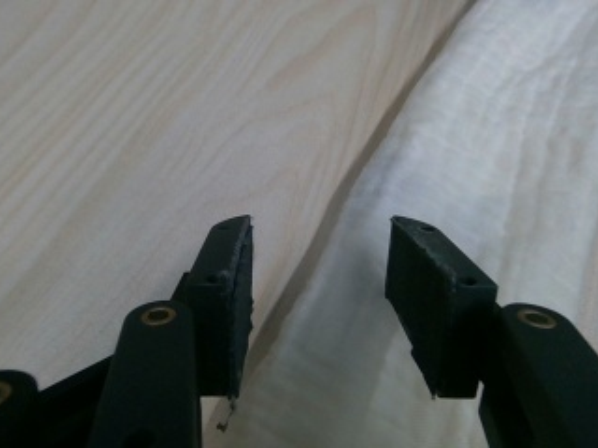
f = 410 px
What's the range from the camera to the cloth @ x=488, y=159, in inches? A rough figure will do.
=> Approximately 6 inches.
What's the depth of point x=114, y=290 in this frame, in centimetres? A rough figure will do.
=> Approximately 12 centimetres.
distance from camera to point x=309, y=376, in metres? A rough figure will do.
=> Approximately 0.12 metres.
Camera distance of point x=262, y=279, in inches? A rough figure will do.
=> Approximately 5 inches.
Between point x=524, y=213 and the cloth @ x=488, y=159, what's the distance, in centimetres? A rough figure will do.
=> Approximately 2 centimetres.
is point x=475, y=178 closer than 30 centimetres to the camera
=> Yes.
